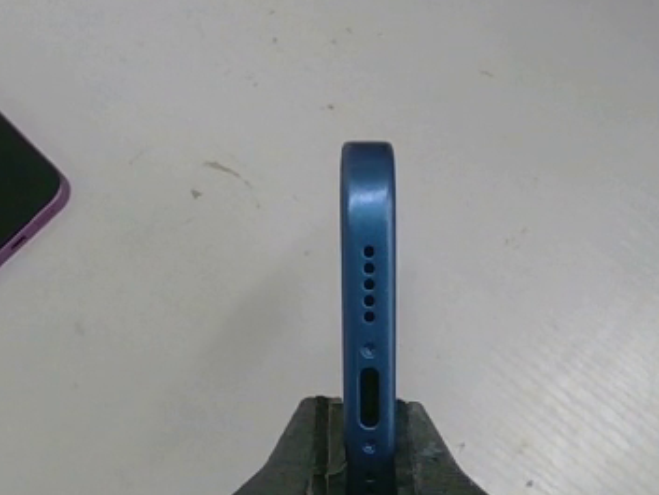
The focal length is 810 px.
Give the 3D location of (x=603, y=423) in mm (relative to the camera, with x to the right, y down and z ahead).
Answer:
(103, 66, 294)

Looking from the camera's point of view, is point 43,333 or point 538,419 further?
point 43,333

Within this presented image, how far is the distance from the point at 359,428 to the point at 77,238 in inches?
11.31

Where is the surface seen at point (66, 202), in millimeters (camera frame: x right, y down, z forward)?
(-118, -19, 377)

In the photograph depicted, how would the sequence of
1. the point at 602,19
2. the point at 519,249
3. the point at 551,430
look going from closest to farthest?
the point at 551,430, the point at 519,249, the point at 602,19

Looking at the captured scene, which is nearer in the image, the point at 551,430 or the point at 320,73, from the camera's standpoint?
the point at 551,430

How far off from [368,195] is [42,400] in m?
0.28

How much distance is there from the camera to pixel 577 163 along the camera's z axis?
340mm

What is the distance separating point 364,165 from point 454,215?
0.24 meters

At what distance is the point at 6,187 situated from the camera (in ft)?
1.24

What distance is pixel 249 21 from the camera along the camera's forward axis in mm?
401

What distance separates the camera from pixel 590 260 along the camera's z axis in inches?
12.64

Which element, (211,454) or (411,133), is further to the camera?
(411,133)

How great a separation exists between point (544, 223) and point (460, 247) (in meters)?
0.04

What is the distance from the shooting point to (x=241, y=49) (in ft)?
1.29

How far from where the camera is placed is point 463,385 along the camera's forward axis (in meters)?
0.31

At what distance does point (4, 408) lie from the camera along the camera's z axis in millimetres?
341

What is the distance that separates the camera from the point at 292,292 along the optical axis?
33.9 centimetres

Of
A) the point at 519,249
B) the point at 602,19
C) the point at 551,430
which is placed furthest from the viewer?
the point at 602,19

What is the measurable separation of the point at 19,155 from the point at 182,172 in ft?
0.25

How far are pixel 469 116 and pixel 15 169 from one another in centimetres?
20.5

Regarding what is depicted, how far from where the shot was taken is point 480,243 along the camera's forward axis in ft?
1.09

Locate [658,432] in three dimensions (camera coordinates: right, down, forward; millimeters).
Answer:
(122, 68, 289)
